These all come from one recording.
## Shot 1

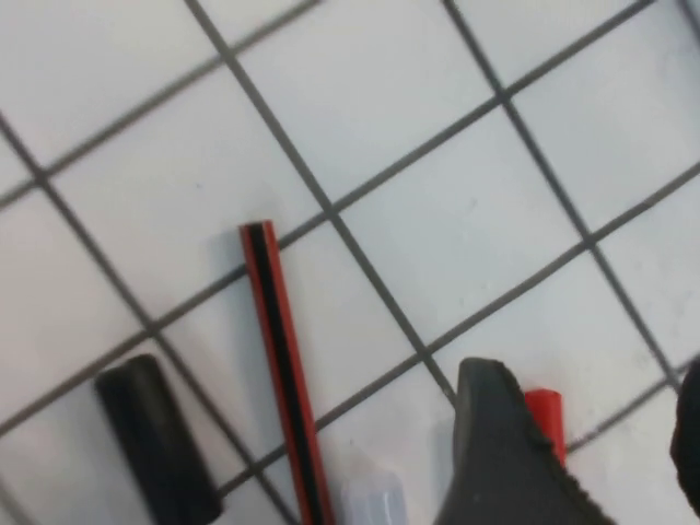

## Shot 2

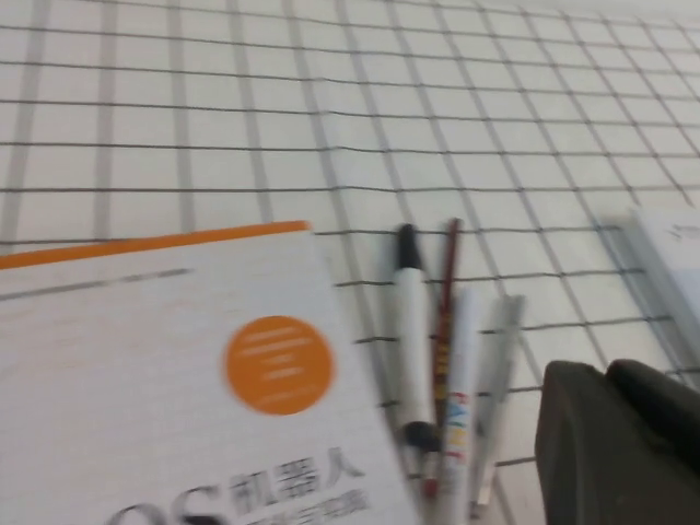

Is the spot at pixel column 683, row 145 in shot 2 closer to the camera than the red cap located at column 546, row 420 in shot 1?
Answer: nope
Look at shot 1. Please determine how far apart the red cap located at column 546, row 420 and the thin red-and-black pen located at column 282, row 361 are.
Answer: 62 mm
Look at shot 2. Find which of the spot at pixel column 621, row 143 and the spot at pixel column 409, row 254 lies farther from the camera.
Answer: the spot at pixel column 621, row 143
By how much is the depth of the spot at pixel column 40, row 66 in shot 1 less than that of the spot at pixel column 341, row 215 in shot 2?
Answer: 288 mm
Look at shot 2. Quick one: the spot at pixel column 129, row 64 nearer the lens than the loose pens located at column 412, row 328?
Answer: nope
